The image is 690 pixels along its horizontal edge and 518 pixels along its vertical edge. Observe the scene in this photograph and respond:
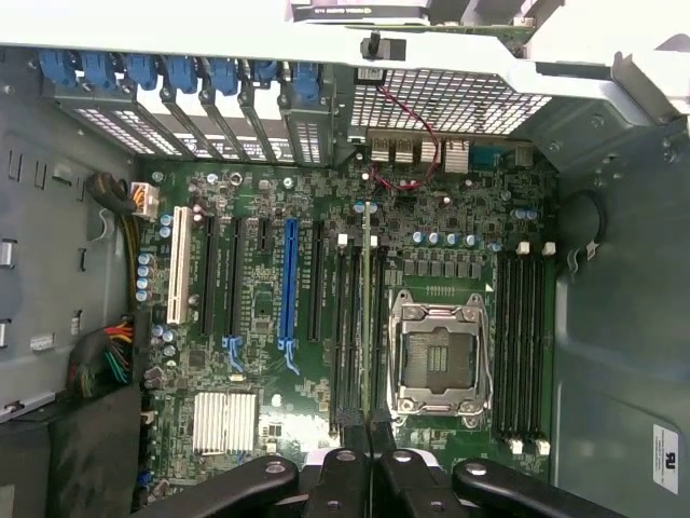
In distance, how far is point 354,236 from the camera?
32.8 cm

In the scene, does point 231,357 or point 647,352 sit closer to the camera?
point 647,352

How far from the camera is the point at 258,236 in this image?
321 mm

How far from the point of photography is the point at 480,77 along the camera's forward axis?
8.62 inches

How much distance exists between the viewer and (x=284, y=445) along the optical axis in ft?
1.047

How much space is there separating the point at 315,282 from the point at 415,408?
12.2cm

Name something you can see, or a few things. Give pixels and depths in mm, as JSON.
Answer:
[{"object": "motherboard", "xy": [262, 283], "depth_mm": 325}]

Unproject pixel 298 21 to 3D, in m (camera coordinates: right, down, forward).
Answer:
(-0.030, -0.159, 0.277)

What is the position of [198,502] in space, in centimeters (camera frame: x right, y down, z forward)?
(-2.7, 4.4, 7.8)

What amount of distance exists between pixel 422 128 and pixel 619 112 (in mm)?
123

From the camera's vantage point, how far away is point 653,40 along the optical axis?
0.231m

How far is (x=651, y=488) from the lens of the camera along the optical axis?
22.7 cm

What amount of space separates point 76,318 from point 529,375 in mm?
320

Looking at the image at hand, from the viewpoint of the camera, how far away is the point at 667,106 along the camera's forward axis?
19.1 cm

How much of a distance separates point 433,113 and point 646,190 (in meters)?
0.130

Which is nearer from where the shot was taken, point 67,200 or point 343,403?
point 67,200

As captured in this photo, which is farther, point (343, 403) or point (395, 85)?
point (343, 403)

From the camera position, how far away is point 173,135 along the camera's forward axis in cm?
27.2
